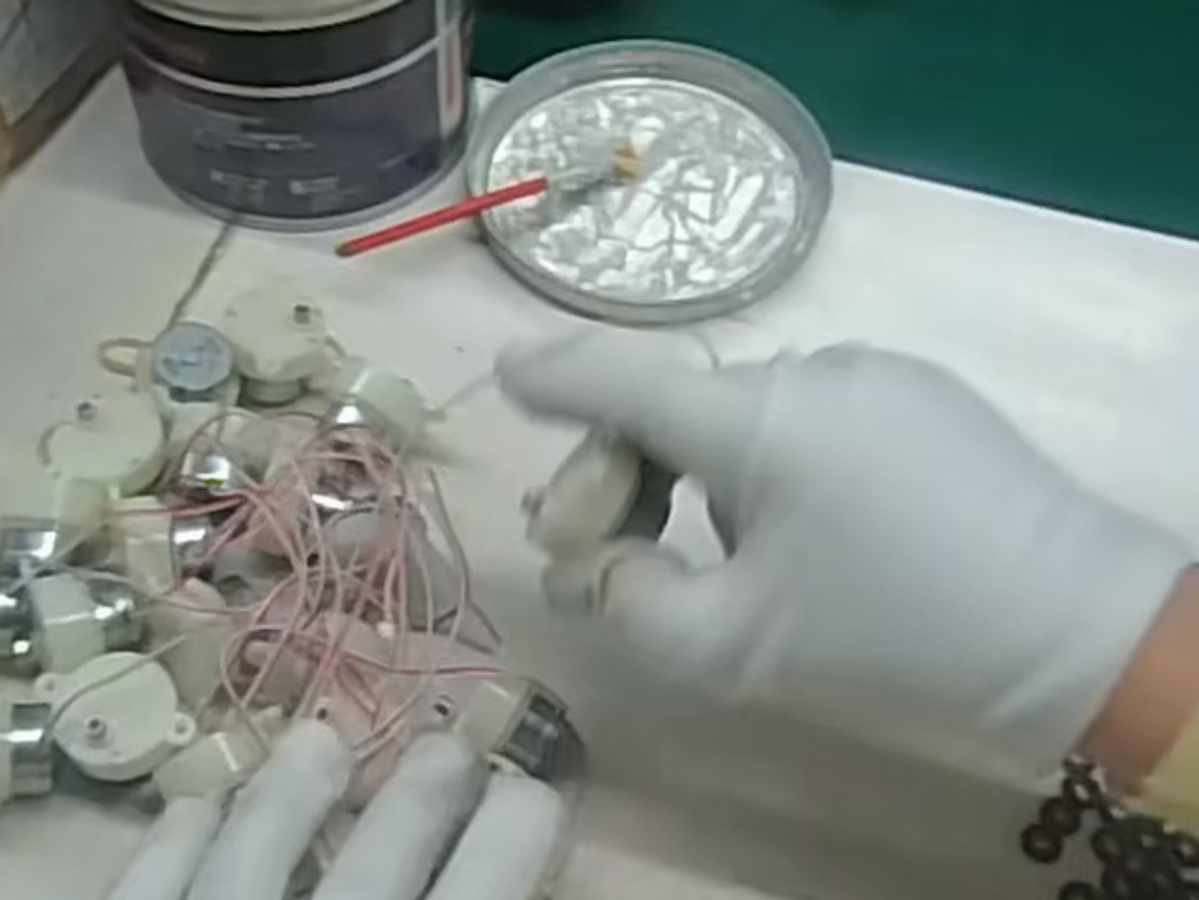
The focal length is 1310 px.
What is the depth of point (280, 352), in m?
0.412
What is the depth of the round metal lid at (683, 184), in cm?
48.4
